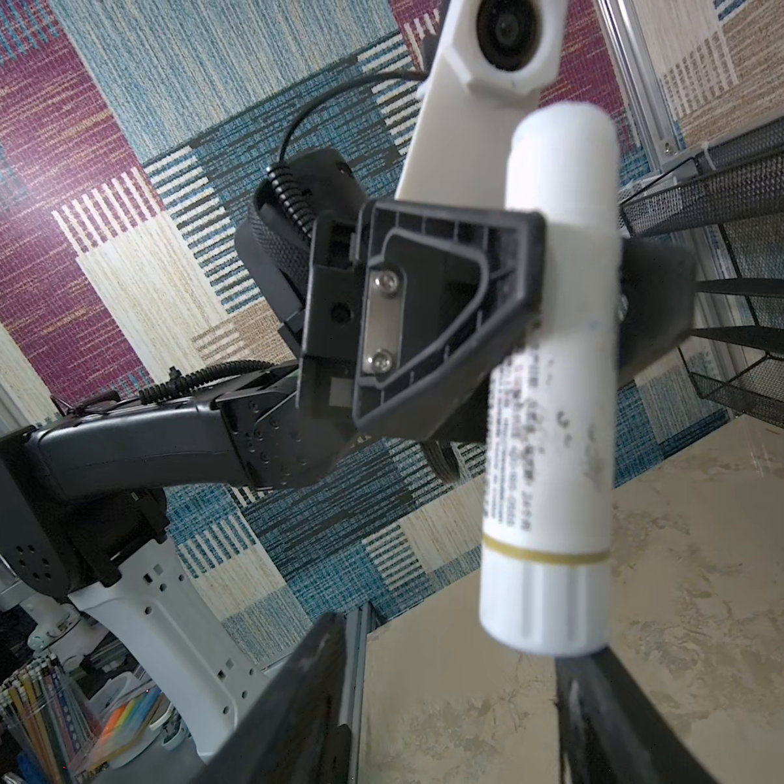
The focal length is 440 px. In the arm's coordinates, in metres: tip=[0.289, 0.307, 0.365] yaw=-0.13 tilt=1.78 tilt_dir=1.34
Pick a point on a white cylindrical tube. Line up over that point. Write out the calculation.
White cylindrical tube: at (551, 407)
Spot straight below the gripper: below the picture
Offset right in the picture ≈ 0.038 m
Offset up in the picture ≈ -0.005 m (measured in the arm's xy plane; from this camera angle, the point appears above the landing spot)
Picture right, in the arm's axes = (cos(yaw), sin(yaw)) = (cos(-0.13), sin(-0.13)) = (0.992, -0.130)
Picture up, in the arm's axes = (-sin(yaw), cos(yaw)) = (0.130, 0.992)
Move = offset right * picture right + offset up * picture up = 0.038 * (0.992, -0.130) + (-0.005) * (0.130, 0.992) = (0.037, -0.010) m
Goal = tip + move = (0.289, 0.307) + (0.037, -0.010) = (0.326, 0.297) m
Distance to move = sqrt(0.037^2 + (-0.010)^2) = 0.038 m
Lined up to begin with (within 0.02 m)? 0.038 >= 0.02, so no
